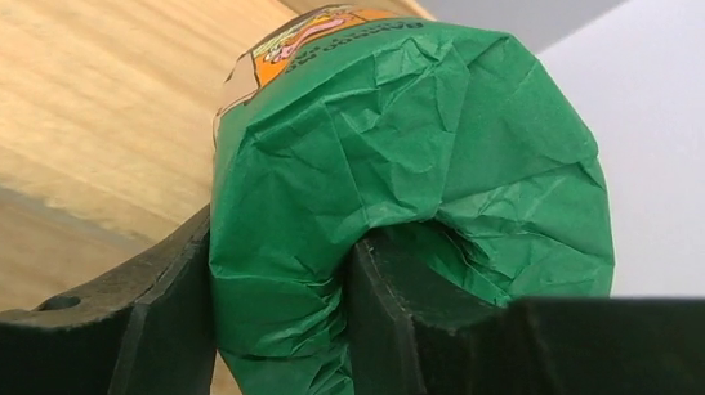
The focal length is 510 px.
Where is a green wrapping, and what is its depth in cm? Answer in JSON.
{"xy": [365, 119], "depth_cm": 10.3}
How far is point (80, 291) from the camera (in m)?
0.083
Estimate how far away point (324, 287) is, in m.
0.113
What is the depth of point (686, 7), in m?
0.361
